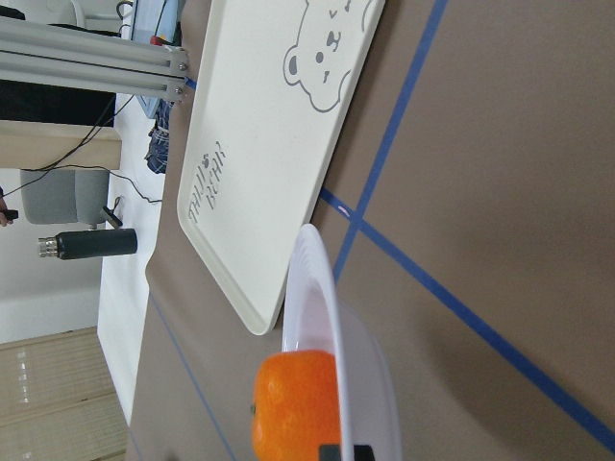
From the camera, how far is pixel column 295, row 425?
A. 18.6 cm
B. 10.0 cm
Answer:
A.
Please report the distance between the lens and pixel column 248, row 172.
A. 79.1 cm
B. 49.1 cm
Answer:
B.
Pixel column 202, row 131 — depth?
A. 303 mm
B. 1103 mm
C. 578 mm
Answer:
C.
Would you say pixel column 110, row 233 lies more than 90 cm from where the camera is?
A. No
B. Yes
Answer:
B.
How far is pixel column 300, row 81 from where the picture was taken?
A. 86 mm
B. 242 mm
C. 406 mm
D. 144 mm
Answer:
C.
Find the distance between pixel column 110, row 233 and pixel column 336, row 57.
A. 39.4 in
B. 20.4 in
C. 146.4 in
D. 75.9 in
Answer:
A.
